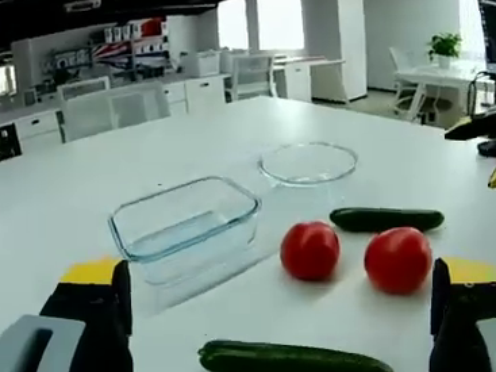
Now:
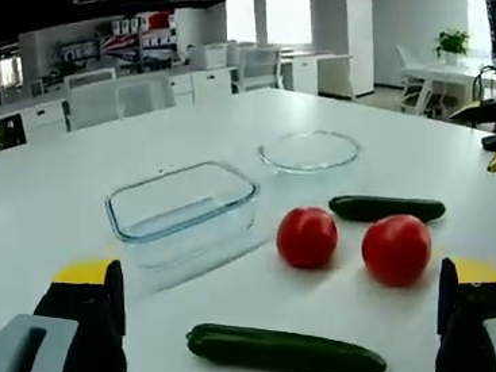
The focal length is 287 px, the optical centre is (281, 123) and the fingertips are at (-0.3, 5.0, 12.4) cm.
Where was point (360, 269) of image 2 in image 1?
[363, 281]
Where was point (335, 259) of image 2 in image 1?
[338, 271]
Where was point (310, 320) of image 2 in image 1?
[315, 332]
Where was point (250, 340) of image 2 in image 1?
[259, 354]
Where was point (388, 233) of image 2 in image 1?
[390, 245]
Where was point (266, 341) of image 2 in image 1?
[275, 355]
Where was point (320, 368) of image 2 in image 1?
out of view
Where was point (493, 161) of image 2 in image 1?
[493, 177]
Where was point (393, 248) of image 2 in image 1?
[396, 259]
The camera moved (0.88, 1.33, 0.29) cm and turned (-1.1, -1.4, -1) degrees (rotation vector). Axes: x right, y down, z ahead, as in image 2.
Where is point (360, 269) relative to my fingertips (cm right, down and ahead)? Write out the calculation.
Same point in image 1: (363, 281)
Lens distortion: too large to triangulate
Estimated depth ~ 28.4 cm
Right of the camera ~ 8.9 cm
Down from the camera ~ 16.5 cm
Offset = (right, down, depth) - fingertips = (8.9, 16.5, 28.4) - (-0.3, 5.0, 12.4) = (9.2, 11.5, 16.0) cm
Between the fingers? no
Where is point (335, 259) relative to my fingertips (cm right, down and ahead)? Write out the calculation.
Same point in image 1: (338, 271)
Lens distortion: too large to triangulate
Estimated depth ~ 30.6 cm
Right of the camera ~ 6.4 cm
Down from the camera ~ 15.9 cm
Offset = (right, down, depth) - fingertips = (6.4, 15.9, 30.6) - (-0.3, 5.0, 12.4) = (6.7, 10.9, 18.2) cm
Between the fingers? no
